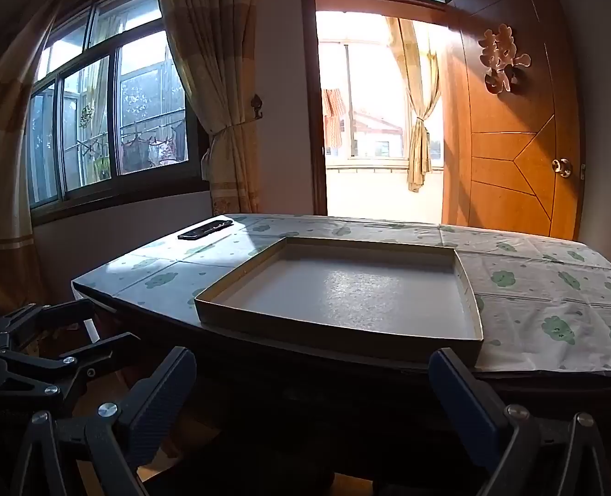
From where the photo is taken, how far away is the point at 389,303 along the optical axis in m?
0.296

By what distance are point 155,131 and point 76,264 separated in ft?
3.134

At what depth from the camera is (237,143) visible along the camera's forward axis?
1.190m

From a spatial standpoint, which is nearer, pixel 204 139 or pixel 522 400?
pixel 522 400

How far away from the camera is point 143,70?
1212 mm

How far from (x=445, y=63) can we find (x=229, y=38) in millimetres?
1273

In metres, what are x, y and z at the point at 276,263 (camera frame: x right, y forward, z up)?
(-0.044, 0.426, -0.023)

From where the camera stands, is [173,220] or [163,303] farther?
[173,220]

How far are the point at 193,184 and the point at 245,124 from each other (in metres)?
0.383

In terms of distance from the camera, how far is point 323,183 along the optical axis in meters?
1.340

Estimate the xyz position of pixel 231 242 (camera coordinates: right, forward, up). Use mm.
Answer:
(-157, 583, 13)

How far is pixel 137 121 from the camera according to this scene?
1296 mm

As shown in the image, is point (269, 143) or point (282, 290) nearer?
point (282, 290)

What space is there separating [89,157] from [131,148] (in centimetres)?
34.8

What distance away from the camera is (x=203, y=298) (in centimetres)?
28.7

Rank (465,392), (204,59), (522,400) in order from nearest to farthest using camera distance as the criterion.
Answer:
(465,392) < (522,400) < (204,59)

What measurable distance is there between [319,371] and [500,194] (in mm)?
1265

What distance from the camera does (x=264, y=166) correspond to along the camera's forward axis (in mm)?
1289

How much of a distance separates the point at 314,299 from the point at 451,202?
1522 millimetres

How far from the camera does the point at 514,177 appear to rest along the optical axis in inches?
36.75

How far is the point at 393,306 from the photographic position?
289 mm

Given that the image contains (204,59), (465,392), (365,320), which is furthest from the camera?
(204,59)

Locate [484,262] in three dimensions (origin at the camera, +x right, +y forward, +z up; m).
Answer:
(0.293, 0.392, -0.019)
